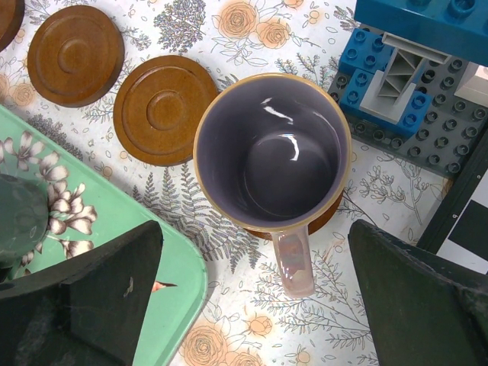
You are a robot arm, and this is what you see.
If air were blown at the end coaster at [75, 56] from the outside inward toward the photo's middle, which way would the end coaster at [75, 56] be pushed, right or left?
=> right
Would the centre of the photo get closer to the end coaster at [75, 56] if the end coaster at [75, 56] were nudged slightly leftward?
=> no
